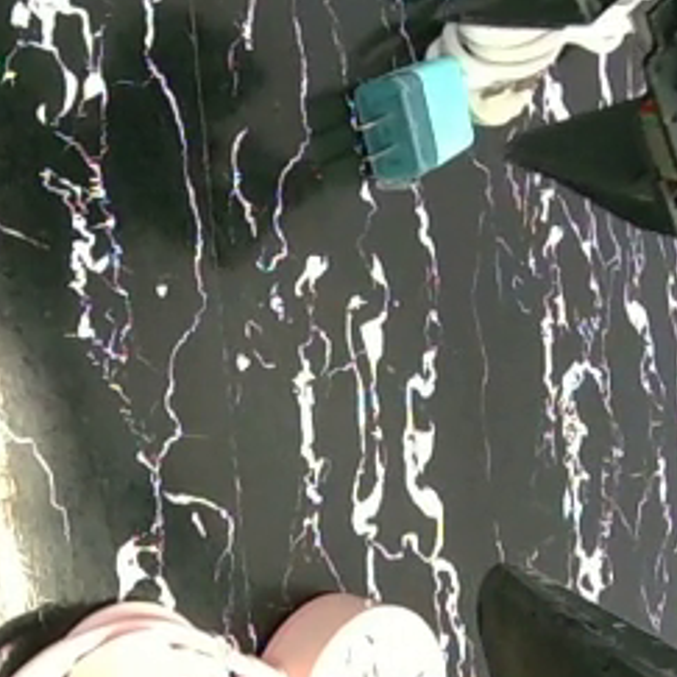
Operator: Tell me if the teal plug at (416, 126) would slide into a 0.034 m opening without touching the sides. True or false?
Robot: false
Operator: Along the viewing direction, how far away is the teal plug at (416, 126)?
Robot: About 44.2 cm.
